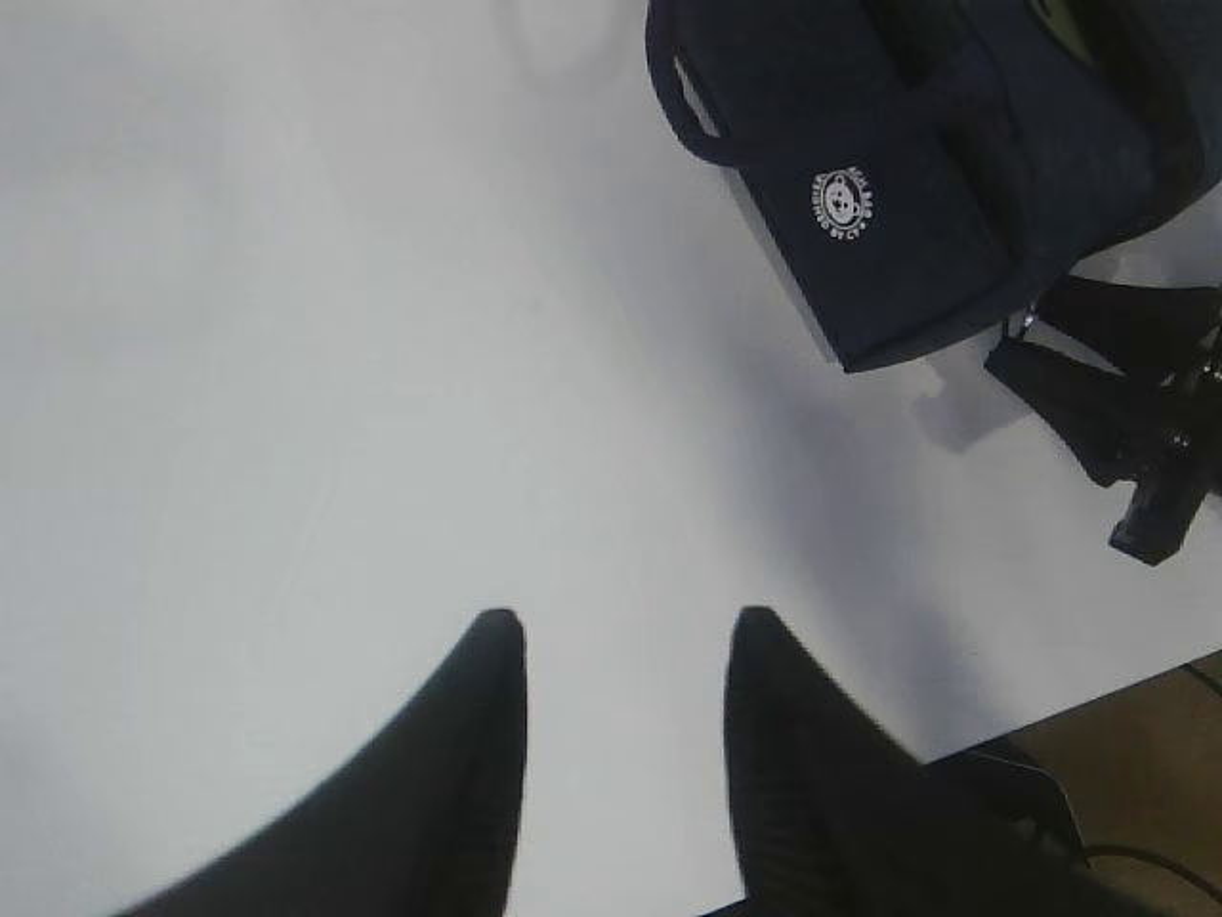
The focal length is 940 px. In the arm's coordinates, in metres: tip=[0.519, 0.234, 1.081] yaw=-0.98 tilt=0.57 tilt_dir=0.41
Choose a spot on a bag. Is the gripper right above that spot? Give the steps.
Bag: pixel (917, 174)
Going straight down, the gripper lands at: (538, 631)
Error right in the picture: about 0.140 m
Error up in the picture: about 0.180 m
Picture right, in the arm's axes = (cos(yaw), sin(yaw)) = (cos(-0.98), sin(-0.98)) = (0.557, -0.830)
Picture up, in the arm's axes = (-sin(yaw), cos(yaw)) = (0.830, 0.557)
Move = error right * picture right + error up * picture up = 0.140 * (0.557, -0.830) + 0.180 * (0.830, 0.557) = (0.227, -0.016) m
Goal = tip + move = (0.519, 0.234) + (0.227, -0.016) = (0.746, 0.218) m
Distance to move = sqrt(0.227^2 + (-0.016)^2) = 0.228 m
Lined up (within 0.02 m)? 0.228 >= 0.02, so no
